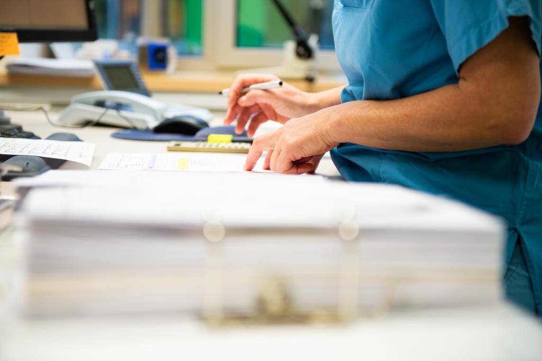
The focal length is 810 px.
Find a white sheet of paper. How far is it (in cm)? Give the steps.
Location: (176, 161)
Endpoints: (103, 161), (261, 163)
Size in the image = √((261 − 103)² + (163 − 161)²) = 158 px
Physical size ≈ 19.0 cm
Depth = focal length × physical size ÷ size in the image = 810 × 19.0 ÷ 158 = 97.4 cm
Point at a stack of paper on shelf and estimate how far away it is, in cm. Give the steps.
Location: (249, 242)
Endpoints: (24, 239), (502, 249)
Size in the image = √((502 − 24)² + (249 − 239)²) = 478 px
Physical size ≈ 35.1 cm
Depth = focal length × physical size ÷ size in the image = 810 × 35.1 ÷ 478 = 59.5 cm
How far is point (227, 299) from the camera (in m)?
0.59
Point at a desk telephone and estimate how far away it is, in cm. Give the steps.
Location: (125, 101)
Endpoints: (73, 96), (211, 114)
Size in the image = √((211 − 73)² + (114 − 96)²) = 139 px
Physical size ≈ 22.8 cm
Depth = focal length × physical size ÷ size in the image = 810 × 22.8 ÷ 139 = 132.9 cm
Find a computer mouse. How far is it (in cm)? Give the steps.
Location: (181, 125)
Endpoints: (154, 127), (208, 124)
Size in the image = √((208 − 154)² + (127 − 124)²) = 54 px
Physical size ≈ 8.1 cm
Depth = focal length × physical size ÷ size in the image = 810 × 8.1 ÷ 54 = 121.5 cm
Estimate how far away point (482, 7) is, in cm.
72.6
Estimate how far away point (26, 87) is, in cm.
165.1
